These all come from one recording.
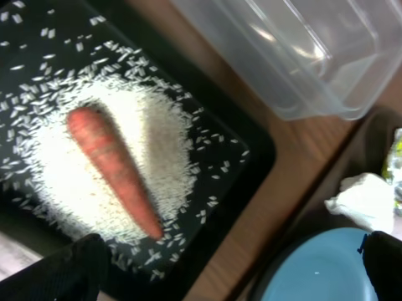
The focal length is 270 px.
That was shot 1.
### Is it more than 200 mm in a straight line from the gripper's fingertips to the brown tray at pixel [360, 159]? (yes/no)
Yes.

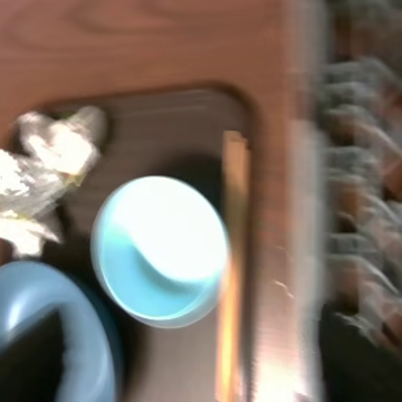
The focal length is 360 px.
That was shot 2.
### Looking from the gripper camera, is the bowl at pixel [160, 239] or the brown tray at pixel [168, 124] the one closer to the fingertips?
The bowl.

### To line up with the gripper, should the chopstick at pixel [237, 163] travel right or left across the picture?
Left.

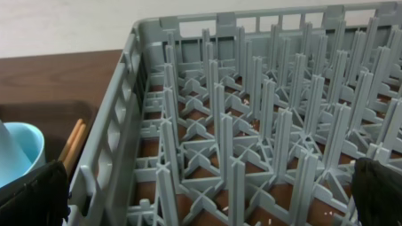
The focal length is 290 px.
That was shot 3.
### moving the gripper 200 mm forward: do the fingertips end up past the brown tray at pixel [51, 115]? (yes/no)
No.

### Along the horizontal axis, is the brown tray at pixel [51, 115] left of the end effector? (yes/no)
Yes.

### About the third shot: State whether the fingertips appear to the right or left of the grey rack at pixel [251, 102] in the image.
Left.

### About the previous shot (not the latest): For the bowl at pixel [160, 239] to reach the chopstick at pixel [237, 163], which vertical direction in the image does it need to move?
Up.

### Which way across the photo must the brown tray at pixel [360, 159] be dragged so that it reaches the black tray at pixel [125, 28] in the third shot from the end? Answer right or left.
Left.

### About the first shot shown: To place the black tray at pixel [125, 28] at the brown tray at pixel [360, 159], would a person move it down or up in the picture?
Down.

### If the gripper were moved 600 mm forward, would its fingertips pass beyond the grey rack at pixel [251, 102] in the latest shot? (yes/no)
Yes.

